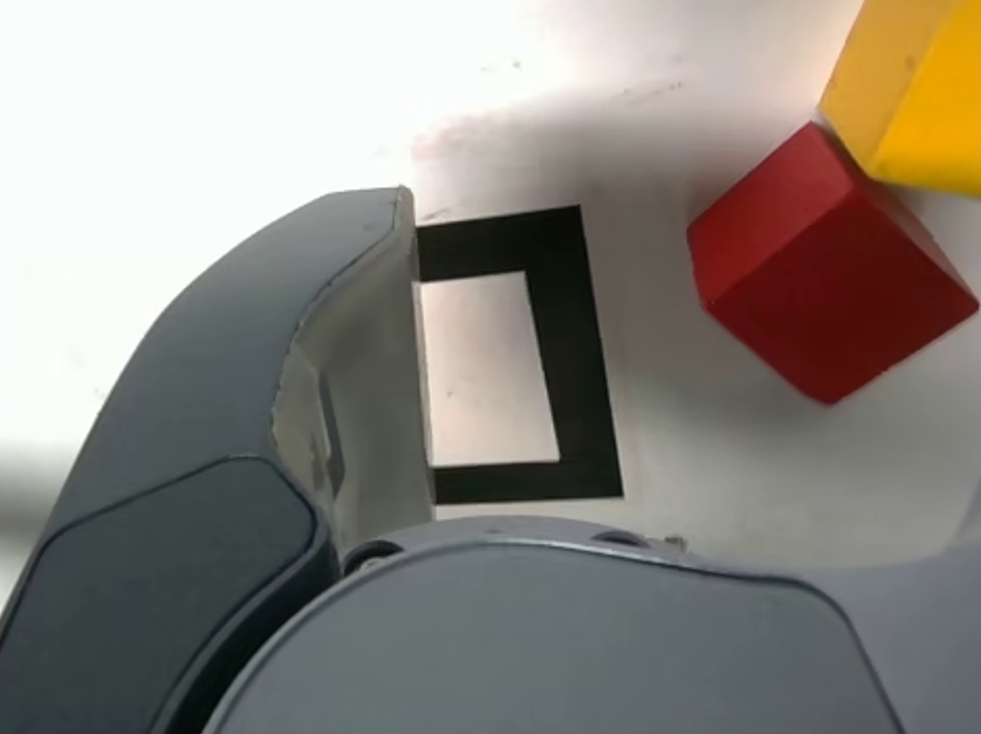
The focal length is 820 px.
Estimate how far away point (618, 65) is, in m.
0.194
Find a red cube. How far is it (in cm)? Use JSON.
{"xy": [817, 270], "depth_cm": 16.8}
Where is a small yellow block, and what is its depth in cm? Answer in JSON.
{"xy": [950, 94], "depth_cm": 14.6}
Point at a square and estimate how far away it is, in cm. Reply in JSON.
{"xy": [543, 245], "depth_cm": 22.2}
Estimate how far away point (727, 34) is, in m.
0.186
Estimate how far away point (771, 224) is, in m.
0.177
